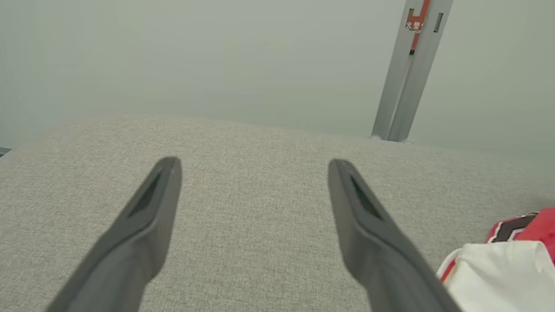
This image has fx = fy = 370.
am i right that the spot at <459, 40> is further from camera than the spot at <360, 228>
Yes
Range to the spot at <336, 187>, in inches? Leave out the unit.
4.0
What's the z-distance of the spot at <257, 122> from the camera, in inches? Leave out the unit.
31.4
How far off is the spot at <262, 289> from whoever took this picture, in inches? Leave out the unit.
9.9
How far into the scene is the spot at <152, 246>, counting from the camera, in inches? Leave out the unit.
3.1
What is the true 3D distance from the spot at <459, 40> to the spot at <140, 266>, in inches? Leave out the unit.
30.1
